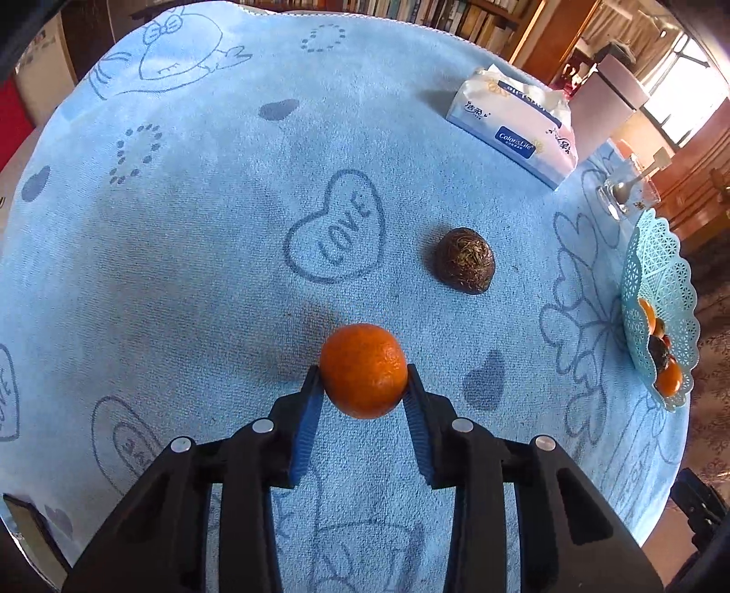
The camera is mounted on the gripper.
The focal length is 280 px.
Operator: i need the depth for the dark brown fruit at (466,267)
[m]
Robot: approx. 0.149m
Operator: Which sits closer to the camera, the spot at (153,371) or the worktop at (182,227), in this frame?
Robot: the spot at (153,371)
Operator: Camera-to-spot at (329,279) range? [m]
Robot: approx. 0.152m
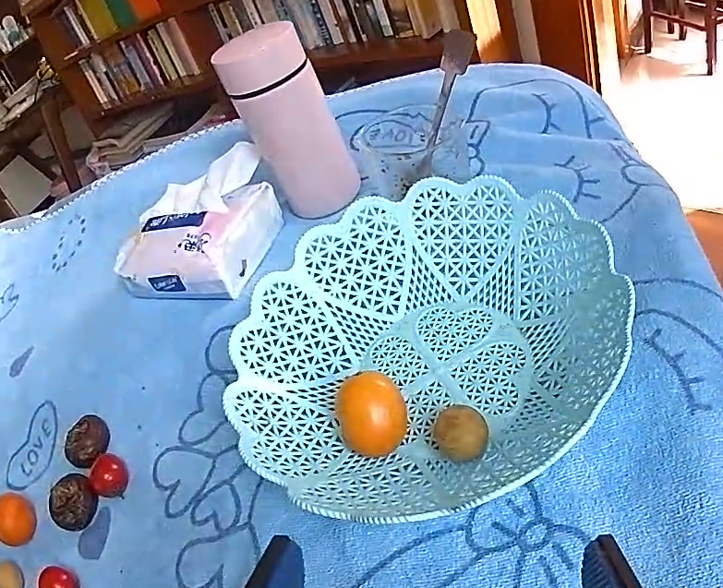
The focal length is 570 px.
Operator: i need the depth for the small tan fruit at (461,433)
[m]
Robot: approx. 0.263m
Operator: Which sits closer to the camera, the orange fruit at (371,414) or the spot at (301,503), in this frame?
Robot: the spot at (301,503)
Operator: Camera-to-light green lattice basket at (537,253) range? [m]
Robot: approx. 0.317m
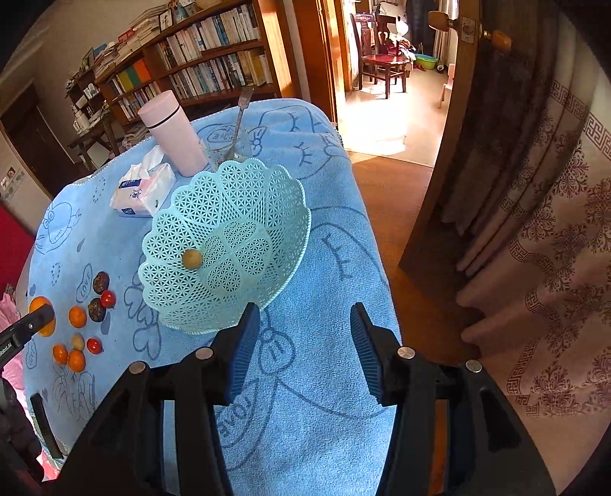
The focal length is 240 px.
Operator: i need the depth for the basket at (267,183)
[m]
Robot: approx. 0.275m
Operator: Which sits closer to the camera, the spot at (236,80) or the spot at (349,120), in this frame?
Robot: the spot at (236,80)
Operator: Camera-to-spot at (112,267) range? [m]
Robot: approx. 0.310m
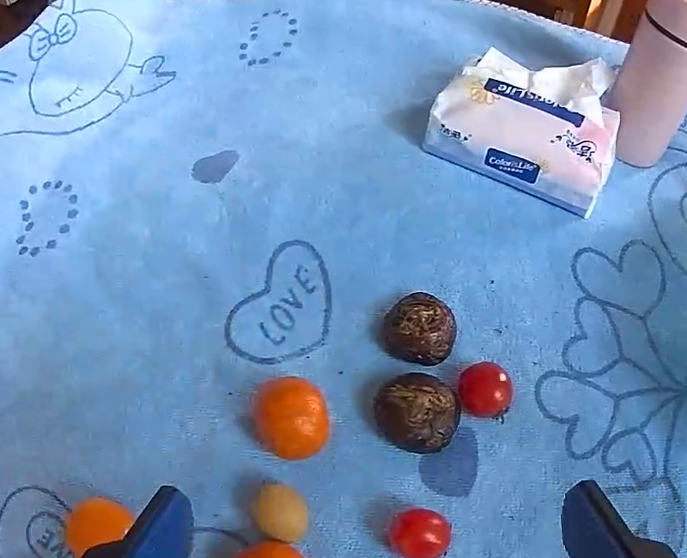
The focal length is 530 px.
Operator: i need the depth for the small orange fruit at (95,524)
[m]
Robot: approx. 0.201m
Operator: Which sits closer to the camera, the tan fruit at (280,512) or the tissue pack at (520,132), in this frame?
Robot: the tan fruit
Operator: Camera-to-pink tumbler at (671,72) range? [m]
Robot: approx. 0.310m
